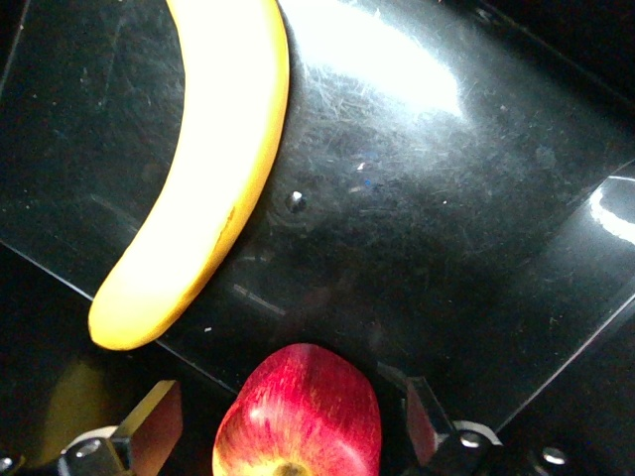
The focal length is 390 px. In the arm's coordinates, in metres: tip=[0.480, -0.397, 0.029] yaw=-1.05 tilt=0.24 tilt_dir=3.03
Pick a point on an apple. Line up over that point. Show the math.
Apple: at (303, 416)
Spot straight below the gripper: (296, 387)
Offset right in the image ≈ 0.007 m
Offset up in the image ≈ 0.002 m
Image right, in the arm's axes = (cos(yaw), sin(yaw)) = (cos(-1.05), sin(-1.05)) = (0.498, -0.867)
Image up, in the arm's axes = (-sin(yaw), cos(yaw)) = (0.867, 0.498)
Move = offset right · image right + offset up · image up = 0.007 · (0.498, -0.867) + 0.002 · (0.867, 0.498) = (0.005, -0.005) m
Goal = tip + move = (0.480, -0.397) + (0.005, -0.005) = (0.485, -0.402) m
Length of the move = √(0.005² + (-0.005)²) = 0.007 m
Lined up to begin with (within 0.02 m)? 0.007 < 0.02, so yes
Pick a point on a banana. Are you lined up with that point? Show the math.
Banana: at (234, 50)
Spot straight below the gripper: (296, 387)
Offset right in the image ≈ -0.019 m
Offset up in the image ≈ 0.133 m
Image right, in the arm's axes = (cos(yaw), sin(yaw)) = (cos(-1.05), sin(-1.05)) = (0.498, -0.867)
Image up, in the arm's axes = (-sin(yaw), cos(yaw)) = (0.867, 0.498)
Move = offset right · image right + offset up · image up = -0.019 · (0.498, -0.867) + 0.133 · (0.867, 0.498) = (0.106, 0.083) m
Goal = tip + move = (0.480, -0.397) + (0.106, 0.083) = (0.586, -0.314) m
Length of the move = √(0.106² + 0.083²) = 0.135 m
Lined up (within 0.02 m)? 0.135 ≥ 0.02, so no
